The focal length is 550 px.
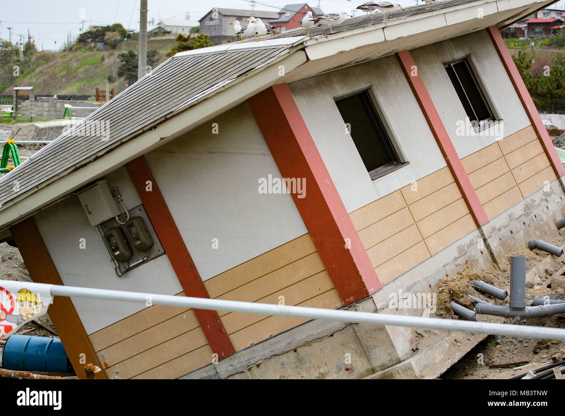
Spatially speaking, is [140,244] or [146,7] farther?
[146,7]

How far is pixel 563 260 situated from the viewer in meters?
9.99

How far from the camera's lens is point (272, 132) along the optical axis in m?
7.04

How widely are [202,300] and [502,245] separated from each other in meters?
7.64

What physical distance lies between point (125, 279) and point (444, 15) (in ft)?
20.4

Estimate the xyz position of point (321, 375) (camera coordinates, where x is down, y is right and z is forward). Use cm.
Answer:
(214, 49, 708)

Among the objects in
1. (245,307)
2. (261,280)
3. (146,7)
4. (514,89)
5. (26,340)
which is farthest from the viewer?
(146,7)

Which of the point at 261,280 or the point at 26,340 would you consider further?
the point at 26,340

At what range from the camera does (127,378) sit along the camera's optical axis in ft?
26.7

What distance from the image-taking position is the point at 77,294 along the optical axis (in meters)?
3.42

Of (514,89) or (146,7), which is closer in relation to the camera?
(514,89)

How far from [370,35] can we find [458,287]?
3781 mm

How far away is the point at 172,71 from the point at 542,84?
33328 millimetres

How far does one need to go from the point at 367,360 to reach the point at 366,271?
3.59ft

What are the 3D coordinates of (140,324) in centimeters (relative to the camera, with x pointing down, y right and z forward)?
(169, -206, 806)

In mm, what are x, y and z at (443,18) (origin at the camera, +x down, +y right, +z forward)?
(-2884, 2459, 8435)

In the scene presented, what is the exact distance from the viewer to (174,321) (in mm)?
7904

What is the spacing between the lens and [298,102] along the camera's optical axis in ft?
23.8

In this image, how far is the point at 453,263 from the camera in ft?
28.2

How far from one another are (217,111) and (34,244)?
3.82 metres

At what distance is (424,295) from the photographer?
7871mm

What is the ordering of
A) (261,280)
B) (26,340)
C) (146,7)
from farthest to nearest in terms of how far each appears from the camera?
(146,7), (26,340), (261,280)

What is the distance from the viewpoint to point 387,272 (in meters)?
7.42
